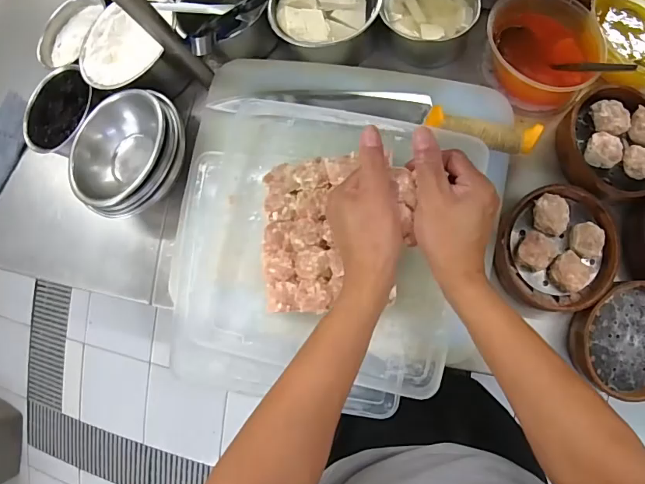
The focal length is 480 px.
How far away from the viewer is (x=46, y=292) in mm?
1581

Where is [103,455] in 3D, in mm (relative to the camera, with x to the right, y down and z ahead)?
(-822, 742, 1492)

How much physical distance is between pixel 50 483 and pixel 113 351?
63.8 centimetres

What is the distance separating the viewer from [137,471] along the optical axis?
1458 mm

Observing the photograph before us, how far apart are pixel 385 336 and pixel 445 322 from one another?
71 millimetres

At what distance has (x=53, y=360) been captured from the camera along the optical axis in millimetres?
1549

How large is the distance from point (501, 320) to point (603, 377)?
23.7 cm

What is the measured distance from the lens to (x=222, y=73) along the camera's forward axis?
0.61 meters

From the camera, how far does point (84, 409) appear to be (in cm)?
151.1

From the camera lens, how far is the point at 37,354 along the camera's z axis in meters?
1.57

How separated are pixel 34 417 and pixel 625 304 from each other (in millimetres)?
1924

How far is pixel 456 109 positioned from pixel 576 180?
16.7cm

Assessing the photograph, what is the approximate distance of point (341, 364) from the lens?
37.4 centimetres

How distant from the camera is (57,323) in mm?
1571

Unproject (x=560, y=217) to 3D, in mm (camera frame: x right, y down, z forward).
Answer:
(260, -33, 482)

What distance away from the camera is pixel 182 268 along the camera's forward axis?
591 millimetres

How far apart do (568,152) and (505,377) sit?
0.30 meters

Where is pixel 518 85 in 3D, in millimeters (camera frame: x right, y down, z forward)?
(248, -212, 566)
